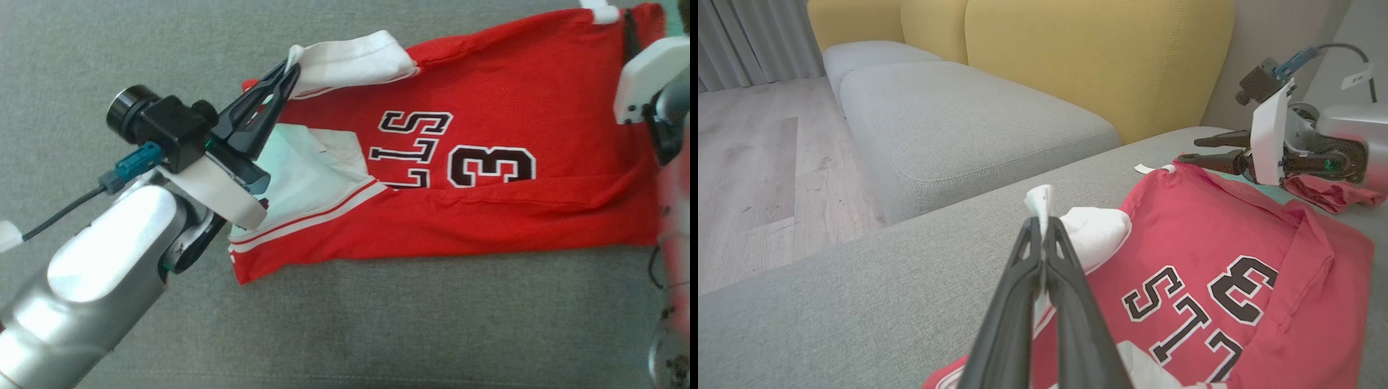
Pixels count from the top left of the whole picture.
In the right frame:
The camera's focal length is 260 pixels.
### If you measured from the camera, would the surface at (1215, 67) or the sleeve at (1096, 232) be closer?
the sleeve at (1096, 232)

### If you measured from the camera, would the surface at (935, 123) or the yellow backrest at (1096, 60) be closer?
the surface at (935, 123)

### If you measured from the camera, would the surface at (1120, 17) or the surface at (1277, 322) be closer?
the surface at (1277, 322)

